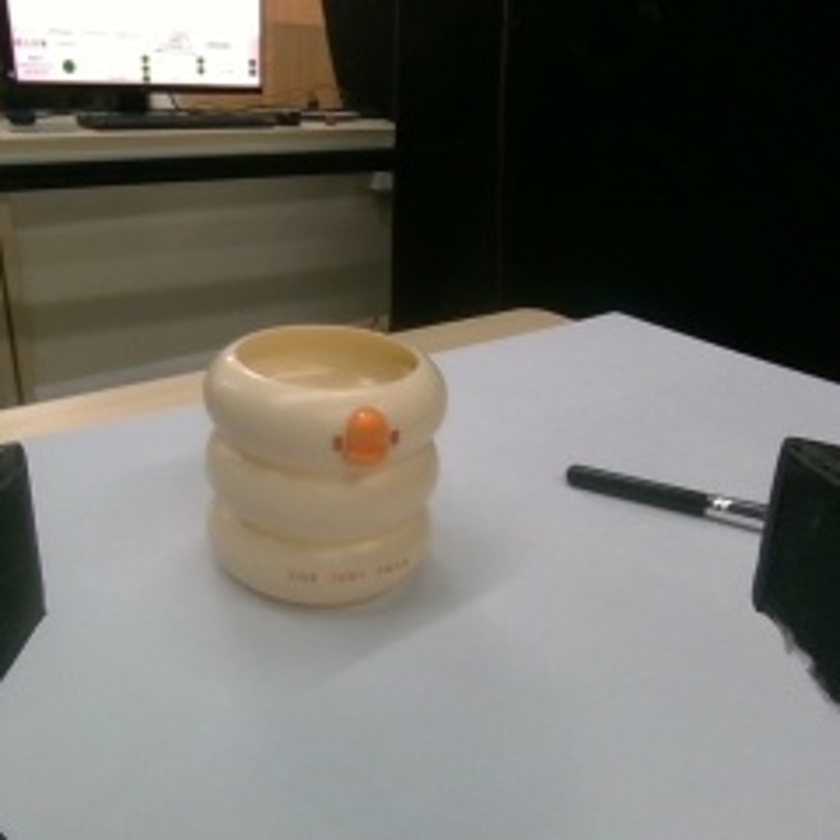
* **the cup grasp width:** 96 millimeters
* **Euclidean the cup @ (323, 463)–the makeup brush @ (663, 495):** 219 millimeters
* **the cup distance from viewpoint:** 288 millimeters
